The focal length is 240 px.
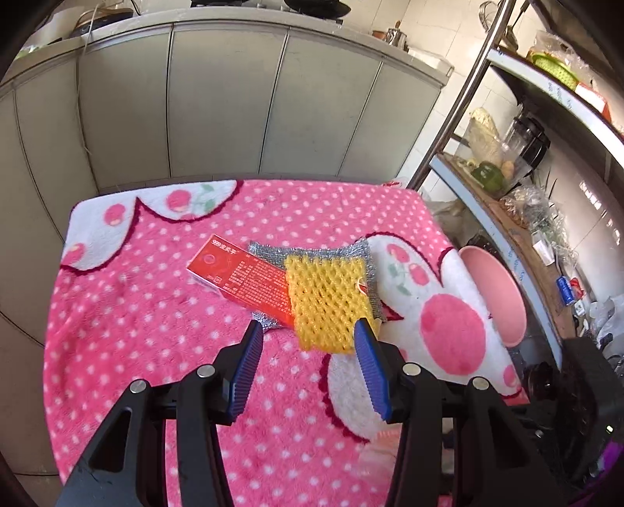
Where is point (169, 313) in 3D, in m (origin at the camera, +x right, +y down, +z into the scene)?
(-0.116, 0.039, 0.172)

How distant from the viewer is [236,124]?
77.4 centimetres

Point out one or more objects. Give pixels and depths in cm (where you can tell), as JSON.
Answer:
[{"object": "red box", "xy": [242, 273], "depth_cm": 17.8}, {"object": "metal rack", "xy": [507, 234], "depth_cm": 40.5}, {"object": "silver scouring cloth", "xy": [351, 250], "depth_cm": 24.8}, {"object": "pink bin", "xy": [495, 289], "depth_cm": 43.2}, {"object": "pink dotted blanket", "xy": [156, 312], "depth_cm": 16.8}, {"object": "yellow foam net", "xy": [328, 300]}]

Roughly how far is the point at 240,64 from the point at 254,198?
2.293 ft

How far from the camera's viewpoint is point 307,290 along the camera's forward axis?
0.163m

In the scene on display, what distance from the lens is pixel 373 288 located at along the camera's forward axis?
0.238 metres

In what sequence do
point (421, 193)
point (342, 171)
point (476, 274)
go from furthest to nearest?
1. point (342, 171)
2. point (421, 193)
3. point (476, 274)

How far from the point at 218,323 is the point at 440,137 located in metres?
0.689

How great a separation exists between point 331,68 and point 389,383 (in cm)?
97.7

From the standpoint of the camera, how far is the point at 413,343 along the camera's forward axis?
8.55 inches

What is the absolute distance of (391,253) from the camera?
0.283m

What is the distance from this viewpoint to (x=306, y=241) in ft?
0.845

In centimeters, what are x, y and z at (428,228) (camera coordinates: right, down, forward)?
(17.8, -5.5, 33.0)

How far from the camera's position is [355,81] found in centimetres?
73.6

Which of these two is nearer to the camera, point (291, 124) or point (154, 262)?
point (154, 262)

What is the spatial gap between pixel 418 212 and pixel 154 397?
0.385 meters

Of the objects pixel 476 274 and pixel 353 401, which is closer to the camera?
pixel 353 401

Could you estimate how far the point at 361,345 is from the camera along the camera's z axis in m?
0.105
